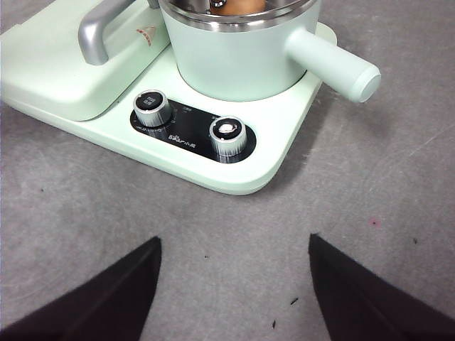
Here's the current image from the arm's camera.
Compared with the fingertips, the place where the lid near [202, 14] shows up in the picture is higher.
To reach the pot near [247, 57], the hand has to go right.
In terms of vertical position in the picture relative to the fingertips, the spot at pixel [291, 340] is further down.
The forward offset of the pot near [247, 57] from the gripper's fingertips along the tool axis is 0.20 m.
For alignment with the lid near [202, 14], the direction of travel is left.
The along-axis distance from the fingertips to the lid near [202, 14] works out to 0.19 m.
